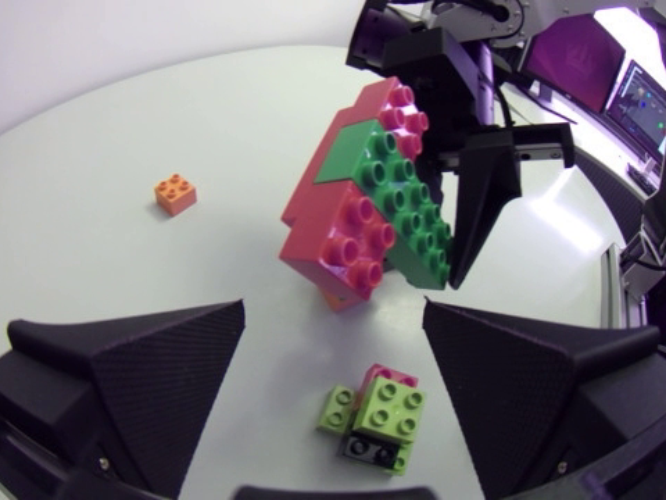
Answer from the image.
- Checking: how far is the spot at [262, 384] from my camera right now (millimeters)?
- 201 millimeters
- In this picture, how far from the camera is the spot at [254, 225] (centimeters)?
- 29.1 centimeters
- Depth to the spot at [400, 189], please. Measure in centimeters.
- 11.9 centimeters
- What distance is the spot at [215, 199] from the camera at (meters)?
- 0.301 meters
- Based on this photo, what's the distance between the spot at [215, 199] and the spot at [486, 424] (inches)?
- 11.7 inches
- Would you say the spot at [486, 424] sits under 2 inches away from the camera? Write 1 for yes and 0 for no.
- 0
